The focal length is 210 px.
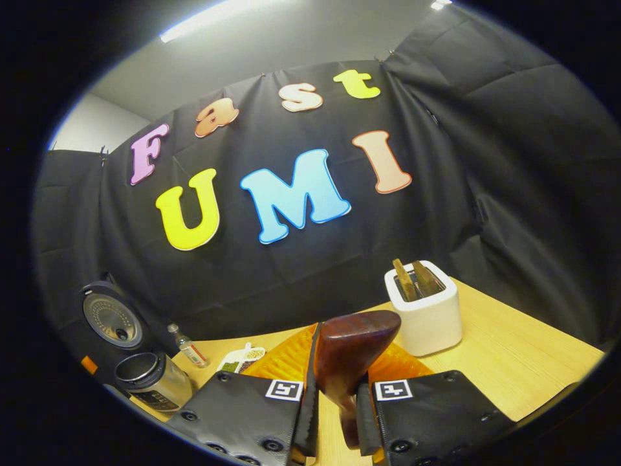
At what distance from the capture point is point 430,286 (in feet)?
0.991

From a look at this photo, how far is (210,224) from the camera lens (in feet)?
2.308

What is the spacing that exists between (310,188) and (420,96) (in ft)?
2.520

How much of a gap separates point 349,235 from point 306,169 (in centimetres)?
31.4

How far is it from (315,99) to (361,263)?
83.1 cm

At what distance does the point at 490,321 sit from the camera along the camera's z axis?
0.289 metres

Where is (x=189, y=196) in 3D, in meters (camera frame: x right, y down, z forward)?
(-0.490, -0.164, 0.713)

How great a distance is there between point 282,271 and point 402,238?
464 millimetres

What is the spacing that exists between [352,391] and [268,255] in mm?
667

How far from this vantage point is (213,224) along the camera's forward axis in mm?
704

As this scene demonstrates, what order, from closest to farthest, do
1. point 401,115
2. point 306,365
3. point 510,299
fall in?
point 306,365 < point 510,299 < point 401,115

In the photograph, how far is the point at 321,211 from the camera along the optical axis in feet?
2.364

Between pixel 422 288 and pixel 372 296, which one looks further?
pixel 372 296

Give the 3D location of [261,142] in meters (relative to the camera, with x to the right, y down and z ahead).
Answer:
(-0.206, -0.407, 0.737)

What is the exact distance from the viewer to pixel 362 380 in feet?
0.232

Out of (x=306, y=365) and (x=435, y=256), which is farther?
(x=435, y=256)

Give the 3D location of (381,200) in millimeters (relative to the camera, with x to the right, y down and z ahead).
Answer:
(262, -137, 725)

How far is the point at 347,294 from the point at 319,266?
0.156m

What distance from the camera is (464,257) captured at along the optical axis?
2.199 feet

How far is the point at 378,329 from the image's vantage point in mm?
65

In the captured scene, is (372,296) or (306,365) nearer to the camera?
(306,365)

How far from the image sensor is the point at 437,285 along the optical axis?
321 millimetres

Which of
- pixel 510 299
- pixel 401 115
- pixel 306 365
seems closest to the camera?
pixel 306 365
